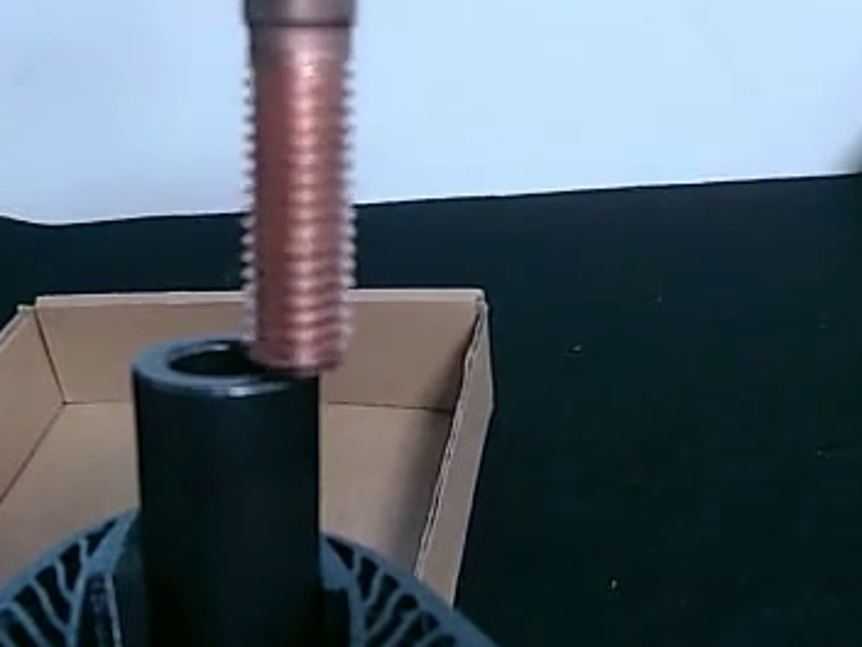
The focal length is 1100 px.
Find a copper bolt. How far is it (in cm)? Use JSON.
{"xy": [297, 160], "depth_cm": 9.5}
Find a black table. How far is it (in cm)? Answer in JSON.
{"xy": [760, 528], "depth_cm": 29.2}
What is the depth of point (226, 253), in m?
0.484
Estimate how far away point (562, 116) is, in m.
0.452
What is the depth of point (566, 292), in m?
0.405
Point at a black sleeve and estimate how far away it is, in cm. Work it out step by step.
Position in the image: (221, 466)
Edge pixels: (138, 525), (317, 525)
Span in pixels = 317 − 138 = 179 px
True span ≈ 1.9 cm
Depth = focal length × true span / span in pixels = 1100 × 1.9 / 179 = 11.7 cm
